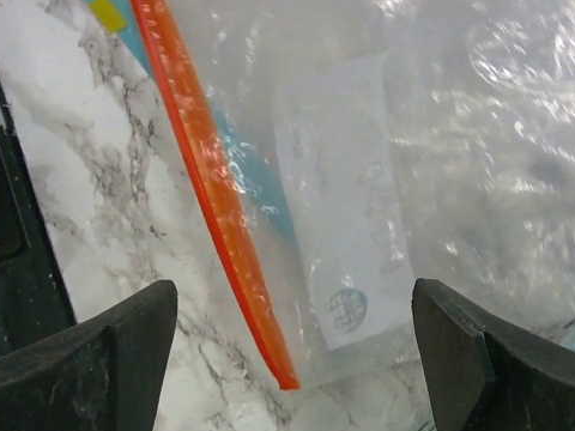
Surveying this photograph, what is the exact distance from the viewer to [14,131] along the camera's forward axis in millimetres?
398

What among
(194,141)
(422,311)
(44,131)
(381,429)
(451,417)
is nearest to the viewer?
(451,417)

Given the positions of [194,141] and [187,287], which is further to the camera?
[187,287]

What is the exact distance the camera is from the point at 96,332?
0.10 m

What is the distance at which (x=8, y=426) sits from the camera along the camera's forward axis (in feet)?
0.22

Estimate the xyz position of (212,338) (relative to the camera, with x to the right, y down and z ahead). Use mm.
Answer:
(-55, 91, 349)

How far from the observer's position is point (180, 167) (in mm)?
387

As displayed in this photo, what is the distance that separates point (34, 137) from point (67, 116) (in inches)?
1.21

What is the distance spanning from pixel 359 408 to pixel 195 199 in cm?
20.3

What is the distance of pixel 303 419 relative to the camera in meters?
0.33

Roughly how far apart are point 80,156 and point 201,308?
6.25 inches

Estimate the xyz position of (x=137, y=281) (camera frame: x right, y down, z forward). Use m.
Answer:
(-0.113, 0.050, 0.361)

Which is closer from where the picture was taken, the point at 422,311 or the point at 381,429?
the point at 422,311

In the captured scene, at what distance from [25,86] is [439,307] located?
408mm

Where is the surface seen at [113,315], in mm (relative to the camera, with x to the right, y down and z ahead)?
(-41, 24, 113)

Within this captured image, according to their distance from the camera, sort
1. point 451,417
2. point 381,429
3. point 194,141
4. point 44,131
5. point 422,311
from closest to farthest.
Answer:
point 451,417
point 422,311
point 194,141
point 381,429
point 44,131

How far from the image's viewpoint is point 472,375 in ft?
0.31

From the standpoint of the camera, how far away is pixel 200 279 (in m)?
0.36

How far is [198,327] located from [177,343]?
0.060 ft

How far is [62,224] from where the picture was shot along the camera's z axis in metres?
0.37

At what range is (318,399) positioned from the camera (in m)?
0.34

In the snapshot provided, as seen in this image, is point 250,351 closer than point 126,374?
No

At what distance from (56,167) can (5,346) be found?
141 mm
